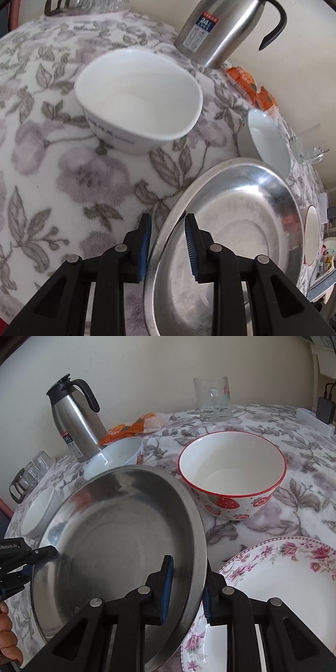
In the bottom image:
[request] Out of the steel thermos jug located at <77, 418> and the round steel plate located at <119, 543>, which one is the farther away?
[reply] steel thermos jug
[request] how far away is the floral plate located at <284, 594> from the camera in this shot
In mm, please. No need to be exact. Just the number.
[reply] 98
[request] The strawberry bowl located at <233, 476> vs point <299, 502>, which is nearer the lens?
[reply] point <299, 502>
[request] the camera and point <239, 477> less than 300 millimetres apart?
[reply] yes
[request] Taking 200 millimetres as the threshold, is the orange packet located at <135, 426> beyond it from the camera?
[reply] yes
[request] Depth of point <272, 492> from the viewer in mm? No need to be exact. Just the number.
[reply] 116
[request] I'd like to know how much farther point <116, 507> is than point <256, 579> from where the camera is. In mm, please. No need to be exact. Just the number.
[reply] 82
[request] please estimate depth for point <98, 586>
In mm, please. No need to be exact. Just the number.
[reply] 148
